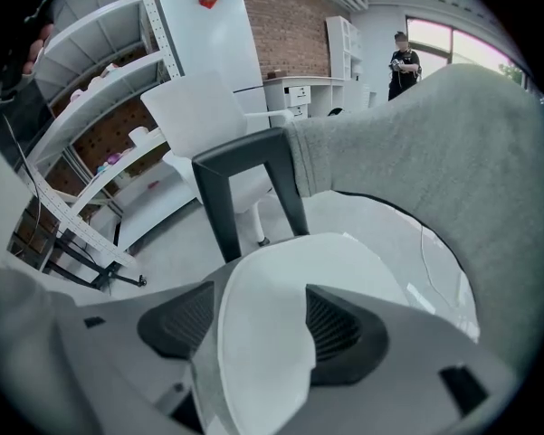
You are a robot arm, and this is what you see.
<question>Estimate the true distance between point (x=147, y=247) and point (x=169, y=269). I need it in centimetres.</question>
<answer>35.4 cm.</answer>
<question>What is the distance between the camera and point (x=169, y=269), in centimetres?</question>
<answer>67.8 cm.</answer>
<question>Please compare point (x=191, y=203) and point (x=332, y=210) and say which is nearer to the camera.</question>
<answer>Point (x=332, y=210).</answer>
<question>I'd like the distance from the camera to point (x=197, y=233). I need it in centimetres.</question>
<answer>81.9 cm.</answer>
